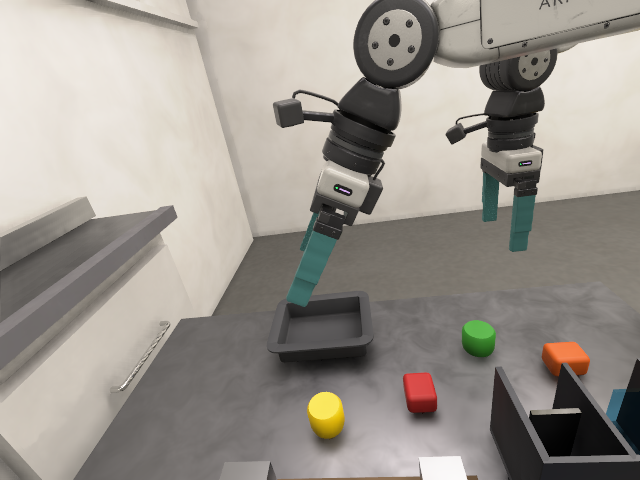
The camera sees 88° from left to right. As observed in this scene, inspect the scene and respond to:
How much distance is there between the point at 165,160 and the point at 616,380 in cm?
207.4

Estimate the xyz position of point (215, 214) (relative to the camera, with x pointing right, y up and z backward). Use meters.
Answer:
(-0.784, 0.191, -2.503)

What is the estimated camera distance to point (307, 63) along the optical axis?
2615 millimetres

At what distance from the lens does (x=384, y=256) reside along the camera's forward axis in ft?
8.47

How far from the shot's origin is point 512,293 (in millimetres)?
765

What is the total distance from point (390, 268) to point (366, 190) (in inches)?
84.97

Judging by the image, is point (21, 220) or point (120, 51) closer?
point (21, 220)

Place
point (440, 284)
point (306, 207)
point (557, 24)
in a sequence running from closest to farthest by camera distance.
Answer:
point (557, 24)
point (440, 284)
point (306, 207)

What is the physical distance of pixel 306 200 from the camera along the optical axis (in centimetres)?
312.8

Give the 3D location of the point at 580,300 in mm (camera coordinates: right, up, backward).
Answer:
(554, -129, -709)

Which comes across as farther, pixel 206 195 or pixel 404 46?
pixel 206 195

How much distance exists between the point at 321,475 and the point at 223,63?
2.89m

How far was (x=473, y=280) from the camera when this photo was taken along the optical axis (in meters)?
2.13

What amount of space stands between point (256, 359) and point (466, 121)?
2.70m

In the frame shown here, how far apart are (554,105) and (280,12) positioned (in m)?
2.23

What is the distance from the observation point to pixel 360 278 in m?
2.36

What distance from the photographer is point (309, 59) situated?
2602 mm

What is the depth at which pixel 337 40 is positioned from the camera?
2532mm

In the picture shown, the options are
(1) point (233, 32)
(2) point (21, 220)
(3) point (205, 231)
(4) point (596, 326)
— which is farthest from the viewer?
(1) point (233, 32)

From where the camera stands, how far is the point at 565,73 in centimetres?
252.2

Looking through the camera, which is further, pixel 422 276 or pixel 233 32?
pixel 233 32

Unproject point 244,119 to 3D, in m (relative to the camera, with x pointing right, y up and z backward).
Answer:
(-0.643, 1.026, -2.839)

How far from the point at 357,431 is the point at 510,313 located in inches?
16.36
